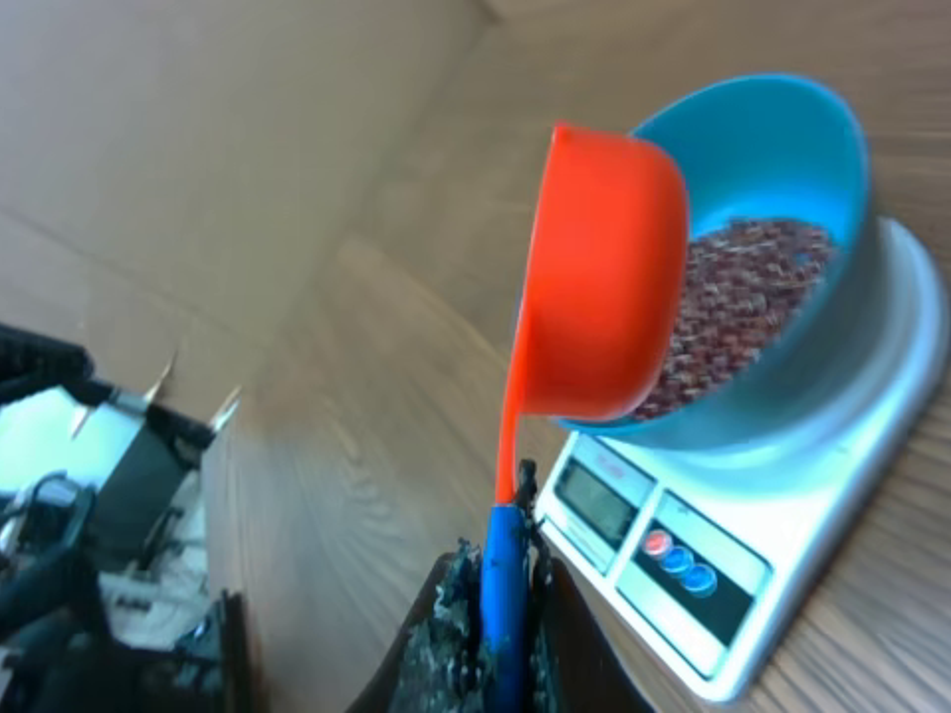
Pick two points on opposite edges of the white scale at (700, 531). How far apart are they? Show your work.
Physical size ≈ 20.3 cm
Opposite edges: (612, 607), (940, 279)
Apparent size = √((940 − 612)² + (607 − 279)²) = 464 px
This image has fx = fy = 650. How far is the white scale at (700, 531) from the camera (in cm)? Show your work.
Depth = focal length × physical size / apparent size = 650 × 20.3 / 464 = 28.4 cm
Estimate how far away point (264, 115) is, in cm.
89.7
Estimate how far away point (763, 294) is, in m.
0.280
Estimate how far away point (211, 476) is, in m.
0.922
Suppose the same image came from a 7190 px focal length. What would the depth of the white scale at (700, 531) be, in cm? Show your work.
Depth = focal length × physical size / apparent size = 7190 × 20.3 / 464 = 314.6 cm
